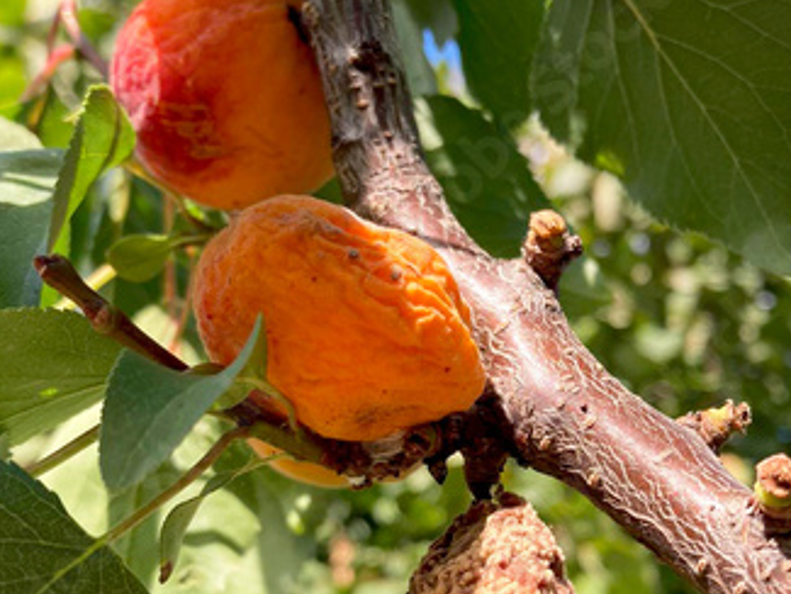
From the camera's point of view, which is nearer: the orange rotten apricot at (339, 317) or the green leaf at (699, 71)? orange rotten apricot
Compute the depth of the red rotten apricot at (225, 86) in camera coordinates. Use centimetres. Just the number. 33.6
Given pixel (13, 561) and pixel (638, 57), return the one farther from the camera. pixel (638, 57)
